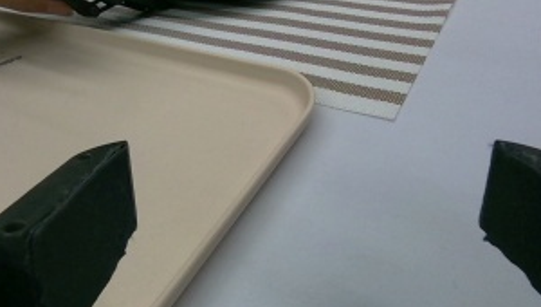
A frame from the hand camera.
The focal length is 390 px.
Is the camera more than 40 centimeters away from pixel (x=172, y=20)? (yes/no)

no

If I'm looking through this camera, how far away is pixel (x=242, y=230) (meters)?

0.167

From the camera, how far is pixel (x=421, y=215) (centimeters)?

16.3

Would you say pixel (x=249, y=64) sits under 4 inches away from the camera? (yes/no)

no

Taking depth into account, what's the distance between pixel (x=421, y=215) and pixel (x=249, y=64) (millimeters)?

134

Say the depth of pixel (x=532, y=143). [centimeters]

18.5

